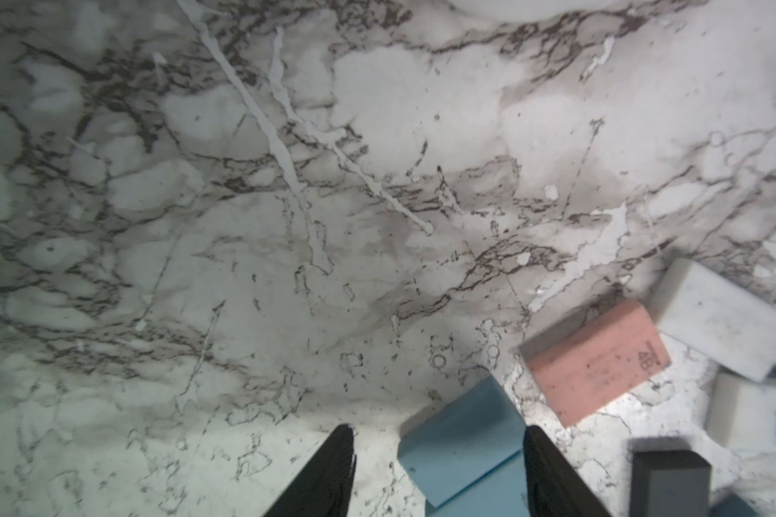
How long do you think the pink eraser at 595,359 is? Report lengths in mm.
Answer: About 42 mm
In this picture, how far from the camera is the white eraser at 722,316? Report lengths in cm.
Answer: About 10.1 cm
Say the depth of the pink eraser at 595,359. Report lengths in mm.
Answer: About 103 mm
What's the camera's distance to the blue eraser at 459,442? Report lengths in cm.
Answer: About 10.7 cm
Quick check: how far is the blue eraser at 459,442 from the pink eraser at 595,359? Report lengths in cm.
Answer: About 5.4 cm
